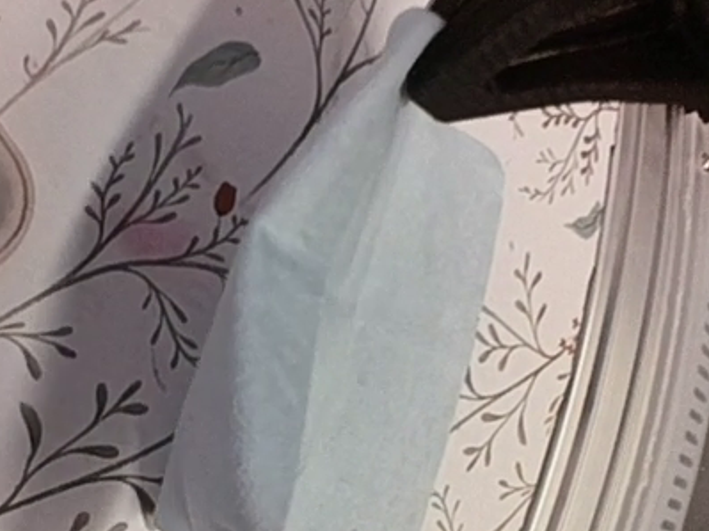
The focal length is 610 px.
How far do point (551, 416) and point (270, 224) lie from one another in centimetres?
14.9

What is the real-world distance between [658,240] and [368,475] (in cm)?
17.9

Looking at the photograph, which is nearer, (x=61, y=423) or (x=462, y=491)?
(x=61, y=423)

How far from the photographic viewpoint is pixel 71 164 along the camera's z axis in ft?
0.41

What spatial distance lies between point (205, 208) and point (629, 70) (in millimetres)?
100

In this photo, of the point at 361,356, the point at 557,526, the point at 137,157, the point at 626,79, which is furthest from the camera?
the point at 557,526

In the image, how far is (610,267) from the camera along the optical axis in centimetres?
23.1

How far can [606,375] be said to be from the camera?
22.5 cm

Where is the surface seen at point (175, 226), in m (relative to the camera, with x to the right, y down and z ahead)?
(-0.042, -0.009, 0.137)

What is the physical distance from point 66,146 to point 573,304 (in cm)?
17.7

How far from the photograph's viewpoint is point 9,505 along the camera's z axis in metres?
0.11

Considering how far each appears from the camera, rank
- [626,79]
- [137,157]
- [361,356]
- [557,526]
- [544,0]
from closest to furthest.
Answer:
[544,0] < [626,79] < [137,157] < [361,356] < [557,526]

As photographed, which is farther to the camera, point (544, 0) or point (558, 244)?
point (558, 244)

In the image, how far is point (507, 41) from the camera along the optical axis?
0.10 metres

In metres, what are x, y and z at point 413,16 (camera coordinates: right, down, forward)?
(0.013, -0.049, 0.113)

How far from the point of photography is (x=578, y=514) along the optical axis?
211 mm

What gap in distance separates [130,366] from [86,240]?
0.03 m

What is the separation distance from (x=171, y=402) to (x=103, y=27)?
9.2 cm

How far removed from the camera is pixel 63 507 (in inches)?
4.55

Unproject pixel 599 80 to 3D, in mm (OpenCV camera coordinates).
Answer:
(50, -37, 112)

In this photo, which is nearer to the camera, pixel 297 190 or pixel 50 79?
pixel 297 190

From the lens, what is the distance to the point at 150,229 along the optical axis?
0.13m

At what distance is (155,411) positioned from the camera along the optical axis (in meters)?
0.13
